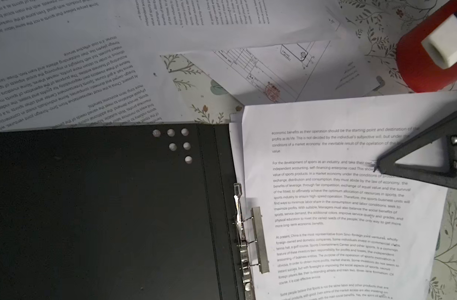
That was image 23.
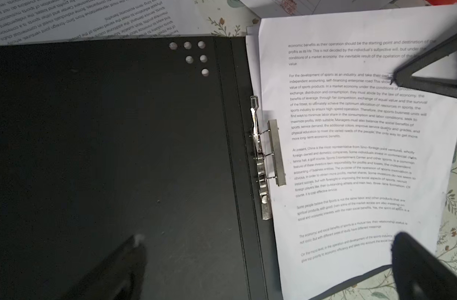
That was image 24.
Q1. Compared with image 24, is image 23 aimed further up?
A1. yes

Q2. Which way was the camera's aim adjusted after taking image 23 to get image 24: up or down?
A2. down

